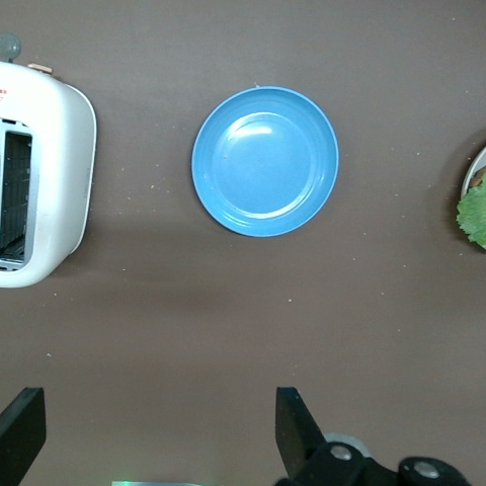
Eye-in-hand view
**Question:** To put the blue plate located at (265, 154) where the toaster is, should it go right or left in the photo?
A) left
B) right
**Answer:** A

**Question:** Moving the blue plate located at (265, 154) so it sits at the toaster: farther from the camera, or closer to the camera?
A) farther
B) closer
**Answer:** B

